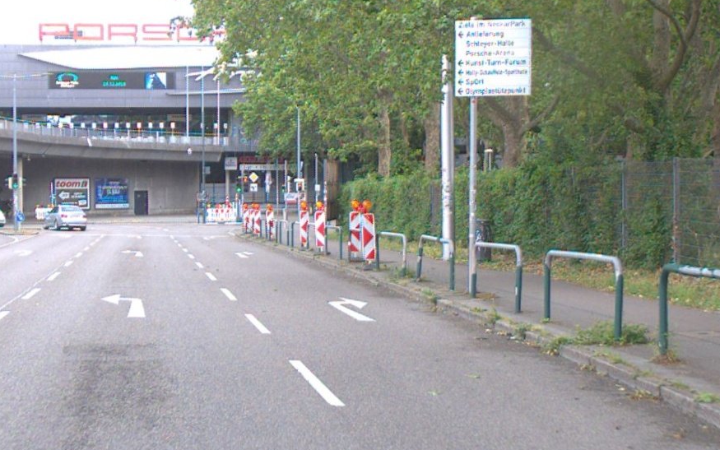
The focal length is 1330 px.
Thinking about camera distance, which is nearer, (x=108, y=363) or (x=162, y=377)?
(x=162, y=377)

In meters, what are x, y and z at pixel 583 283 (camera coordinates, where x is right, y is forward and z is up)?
(4.00, 24.22, -1.00)

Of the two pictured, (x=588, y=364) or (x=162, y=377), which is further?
(x=588, y=364)

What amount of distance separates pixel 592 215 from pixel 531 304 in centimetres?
860

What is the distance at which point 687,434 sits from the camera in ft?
31.1

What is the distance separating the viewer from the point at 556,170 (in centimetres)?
2953

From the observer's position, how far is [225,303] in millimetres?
21111

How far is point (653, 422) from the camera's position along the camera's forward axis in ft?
32.6

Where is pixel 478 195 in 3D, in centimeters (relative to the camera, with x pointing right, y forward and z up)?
(318, 3629, 77)

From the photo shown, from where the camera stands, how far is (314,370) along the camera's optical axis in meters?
12.5

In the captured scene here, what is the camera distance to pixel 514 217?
112ft

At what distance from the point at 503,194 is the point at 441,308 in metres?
13.2

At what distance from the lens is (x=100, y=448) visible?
27.0ft

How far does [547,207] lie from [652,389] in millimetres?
19441

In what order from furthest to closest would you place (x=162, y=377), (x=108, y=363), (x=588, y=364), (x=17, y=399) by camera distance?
(x=588, y=364), (x=108, y=363), (x=162, y=377), (x=17, y=399)

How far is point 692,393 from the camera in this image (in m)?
10.7

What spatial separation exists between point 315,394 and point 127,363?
2742mm

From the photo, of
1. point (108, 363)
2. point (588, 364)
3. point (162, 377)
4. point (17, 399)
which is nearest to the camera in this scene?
point (17, 399)

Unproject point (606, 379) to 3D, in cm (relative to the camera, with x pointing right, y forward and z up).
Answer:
(227, 1252, -136)

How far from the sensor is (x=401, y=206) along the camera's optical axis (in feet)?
160

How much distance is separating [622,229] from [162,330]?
12926mm

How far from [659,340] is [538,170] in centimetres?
1823
